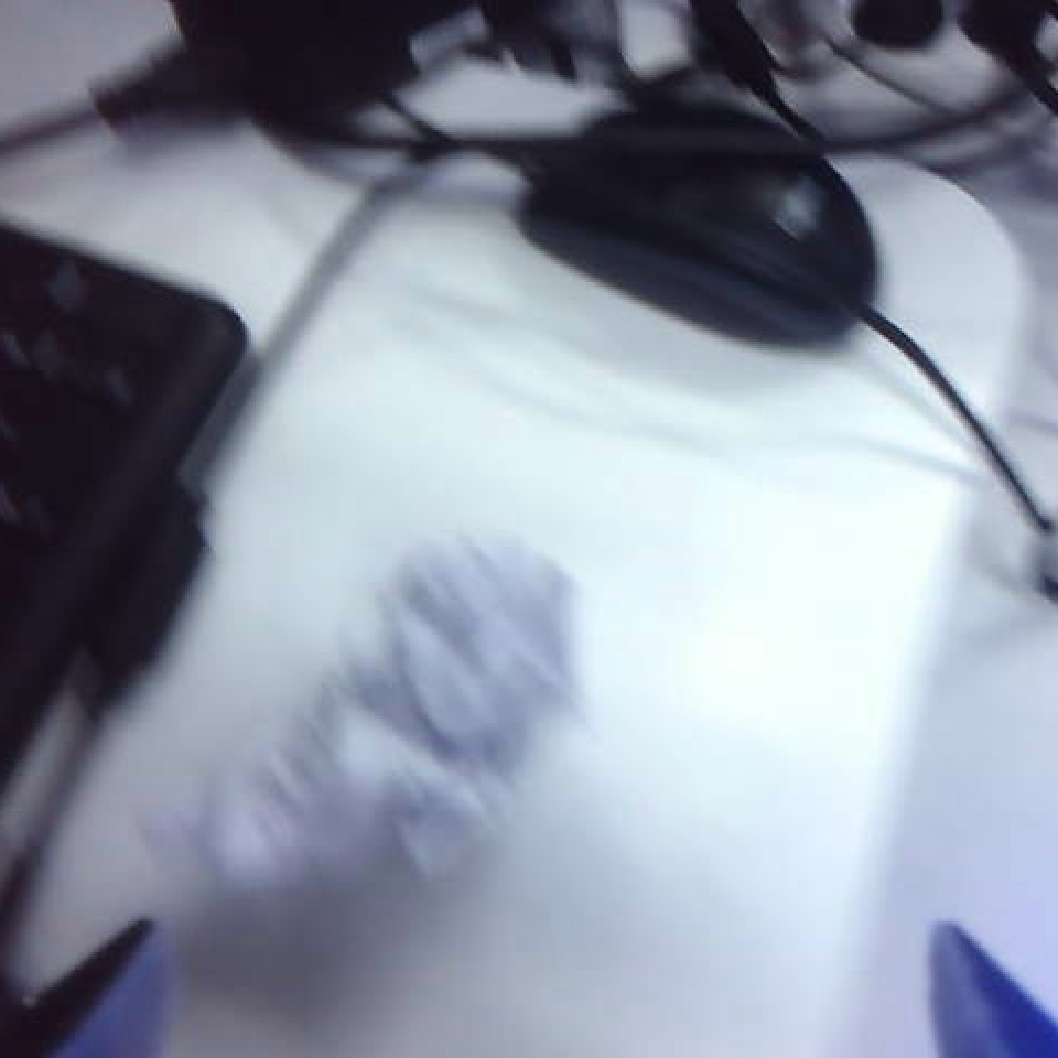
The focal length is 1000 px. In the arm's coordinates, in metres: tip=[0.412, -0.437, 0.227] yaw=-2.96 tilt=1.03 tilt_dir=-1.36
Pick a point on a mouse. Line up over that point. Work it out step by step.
Mouse: at (710, 221)
Spot straight below the gripper: (623, 1032)
Error right in the image: about 0.021 m
Error up in the image: about 0.190 m
Image right, in the arm's axes = (cos(yaw), sin(yaw)) = (cos(-2.96), sin(-2.96)) = (-0.984, -0.181)
Image up, in the arm's axes = (-sin(yaw), cos(yaw)) = (0.181, -0.984)
Move = error right * image right + error up * image up = 0.021 * (-0.984, -0.181) + 0.190 * (0.181, -0.984) = (0.014, -0.191) m
Goal = tip + move = (0.412, -0.437) + (0.014, -0.191) = (0.426, -0.628) m
Distance to move = sqrt(0.014^2 + (-0.191)^2) = 0.192 m
Already lined up (within 0.02 m)? 0.192 >= 0.02, so no
